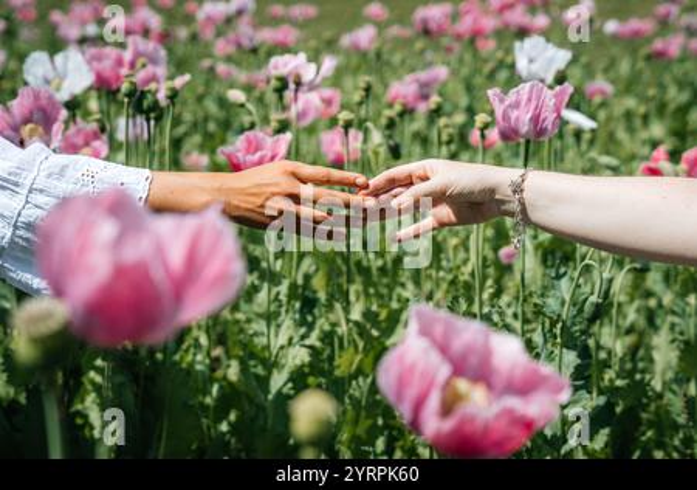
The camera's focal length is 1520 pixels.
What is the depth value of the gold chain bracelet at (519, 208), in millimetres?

I'd estimate 1387 mm.

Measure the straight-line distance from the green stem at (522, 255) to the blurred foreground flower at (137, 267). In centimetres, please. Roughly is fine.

Estimated: 72 cm.

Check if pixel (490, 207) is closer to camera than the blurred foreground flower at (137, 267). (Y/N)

N

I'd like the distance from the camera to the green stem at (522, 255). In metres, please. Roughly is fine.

1.49 m or so.

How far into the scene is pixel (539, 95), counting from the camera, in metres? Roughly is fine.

The depth is 1.51 m.

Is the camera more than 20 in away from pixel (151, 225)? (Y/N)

Y

